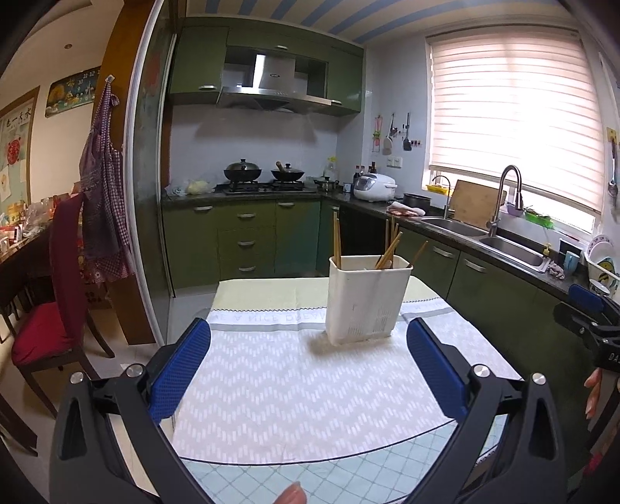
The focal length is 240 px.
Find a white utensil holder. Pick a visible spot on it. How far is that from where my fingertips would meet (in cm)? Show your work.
Where the fingertips would meet: pixel (307, 316), depth ≈ 13.1 cm
White utensil holder: pixel (367, 299), depth ≈ 39.5 cm
Ahead = object depth − fingertip depth = 39.5 − 13.1 = 26.4 cm
Right of the fingertips ≈ 10.2 cm
Down from the fingertips ≈ 4.2 cm
Straight-line distance = √(ahead² + right² + down²) = √(26.4² + 10.2² + 4.2²) = 28.6 cm
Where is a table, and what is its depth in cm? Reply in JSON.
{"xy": [310, 391], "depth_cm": 32.3}
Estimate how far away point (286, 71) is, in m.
1.67
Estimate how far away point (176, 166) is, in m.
1.83
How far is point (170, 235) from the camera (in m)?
1.55
